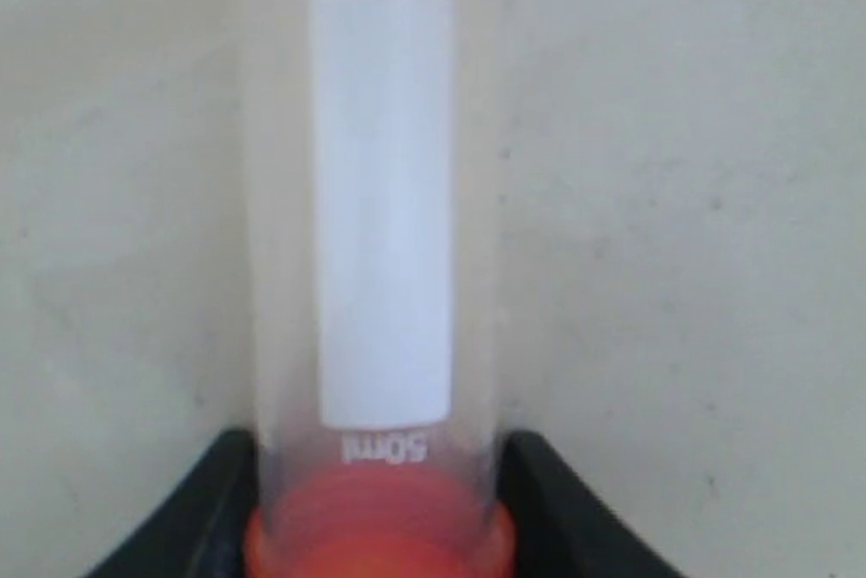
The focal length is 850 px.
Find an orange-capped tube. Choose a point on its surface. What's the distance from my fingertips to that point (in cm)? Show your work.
Where the fingertips would meet: at (378, 496), depth ≈ 12.0 cm
Orange-capped tube: at (379, 539), depth ≈ 9.0 cm
Forward = object depth - fingertip depth = 9.0 - 12.0 = -3.0 cm
Right of the fingertips ≈ 0.0 cm
Down from the fingertips ≈ -0.3 cm
Straight-line distance = sqrt(forward^2 + right^2 + down^2) = sqrt((-3.0)^2 + 0.0^2 + (-0.3)^2) = 3.0 cm
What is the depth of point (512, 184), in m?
0.111
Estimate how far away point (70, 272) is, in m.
0.114
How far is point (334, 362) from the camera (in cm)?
10.7
